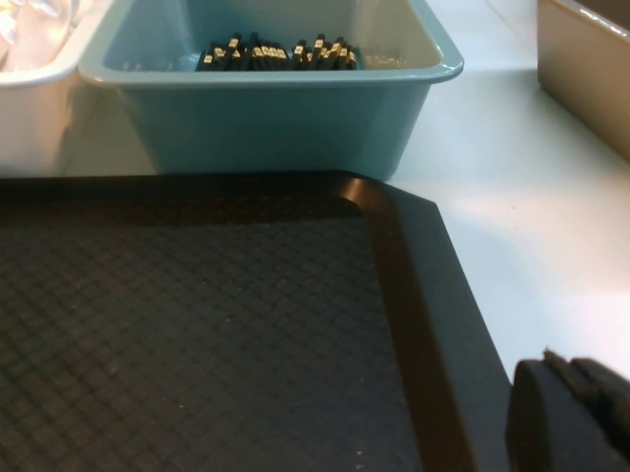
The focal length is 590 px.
What is the distance between the camera and the point at (x=304, y=55) (m)? Digits only.
0.55
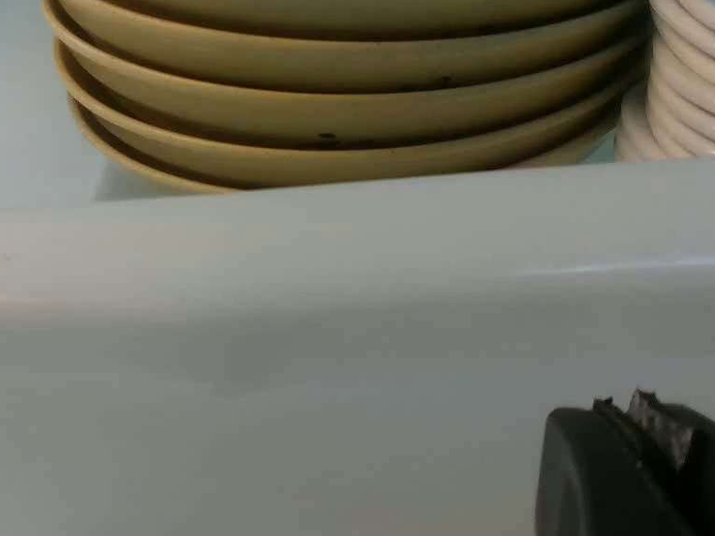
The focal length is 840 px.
What is the distance between the camera and the point at (x=471, y=494) (m)? Digits only.
0.21
